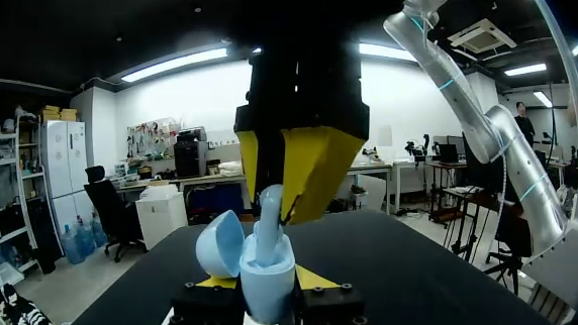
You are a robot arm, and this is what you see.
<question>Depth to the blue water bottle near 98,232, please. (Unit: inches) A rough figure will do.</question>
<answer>85 in.</answer>
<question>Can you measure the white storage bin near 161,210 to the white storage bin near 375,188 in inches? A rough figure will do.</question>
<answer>102 in.</answer>
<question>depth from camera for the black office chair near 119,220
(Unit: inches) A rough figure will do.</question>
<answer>76 in.</answer>
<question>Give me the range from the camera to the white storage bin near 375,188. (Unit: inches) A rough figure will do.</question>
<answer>102 in.</answer>
